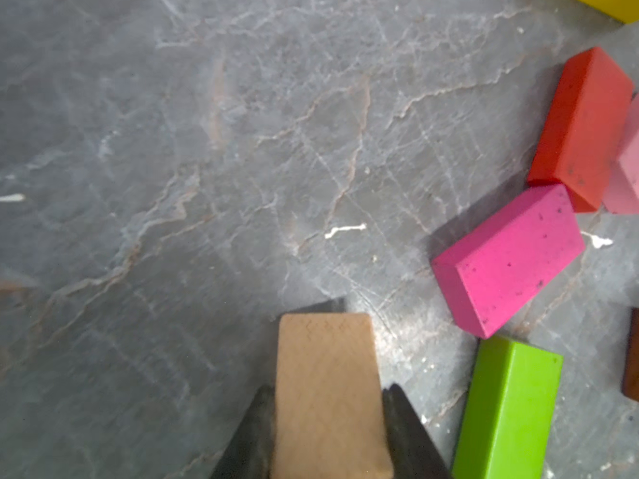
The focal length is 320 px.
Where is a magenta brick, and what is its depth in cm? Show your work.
Location: (509, 259)
Edges: (449, 308), (574, 212)
Span in pixels = √((574 - 449)² + (308 - 212)²) = 158 px
True span ≈ 6.3 cm
Depth = focal length · true span / span in pixels = 320 · 6.3 / 158 = 12.8 cm
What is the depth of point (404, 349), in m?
0.119
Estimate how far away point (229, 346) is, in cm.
9.8
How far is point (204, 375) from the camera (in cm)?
9.5
